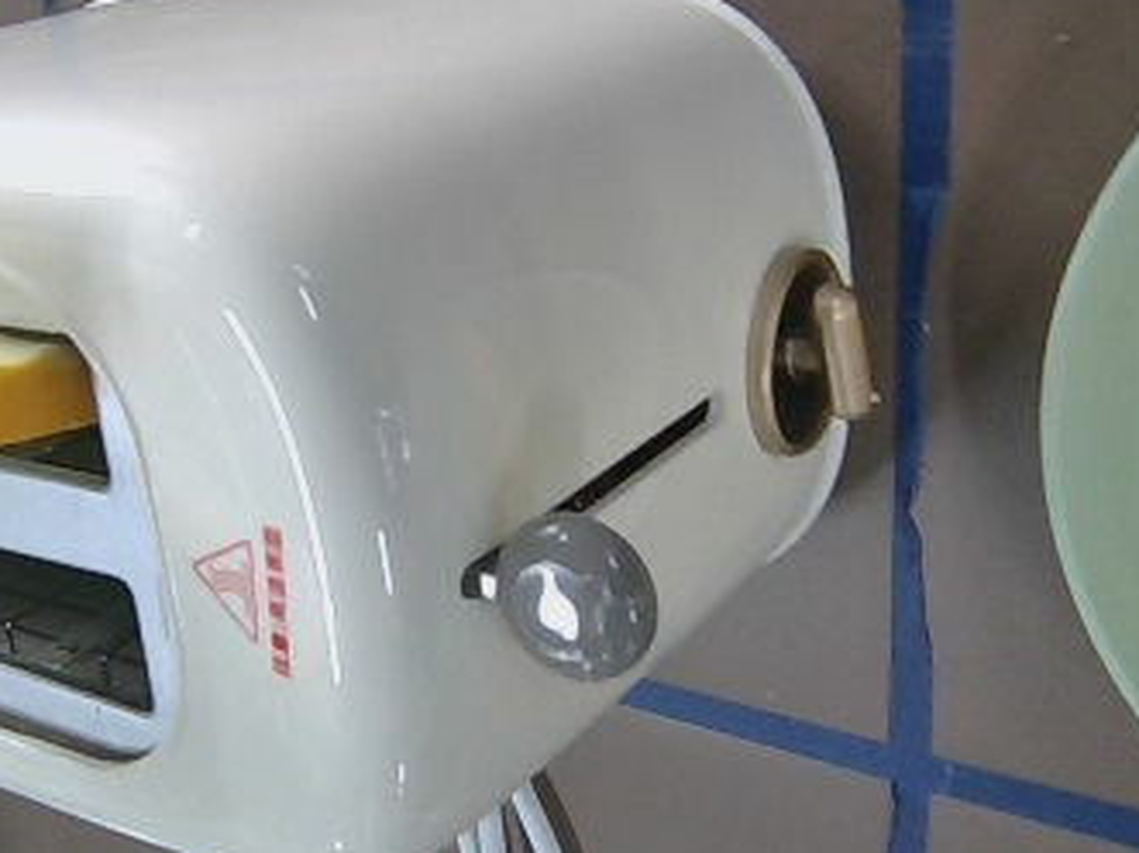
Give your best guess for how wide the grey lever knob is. 0.023m.
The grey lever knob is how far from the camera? 0.213m.
